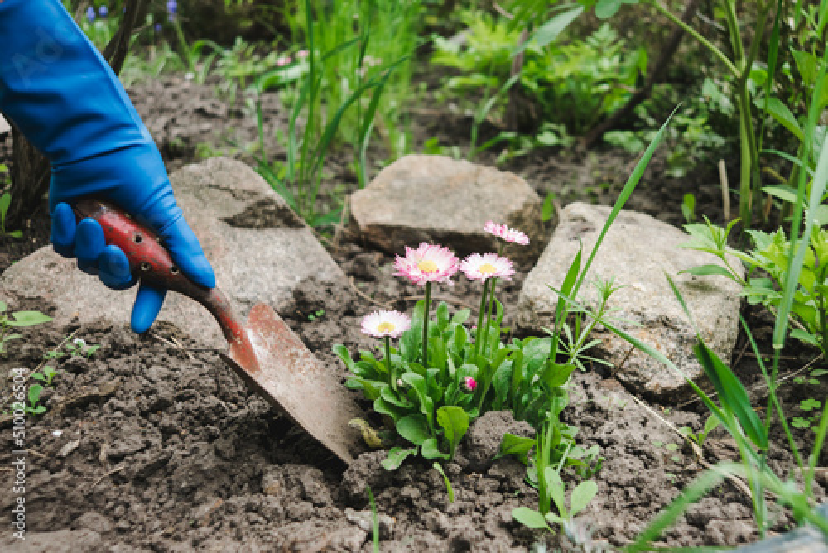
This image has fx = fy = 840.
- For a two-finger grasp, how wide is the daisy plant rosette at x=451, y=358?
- About 0.139 meters
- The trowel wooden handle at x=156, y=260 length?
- About 0.134 meters
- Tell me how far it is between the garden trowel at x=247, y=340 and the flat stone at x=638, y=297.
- About 0.297 meters
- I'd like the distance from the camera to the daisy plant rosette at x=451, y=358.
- About 0.555 meters
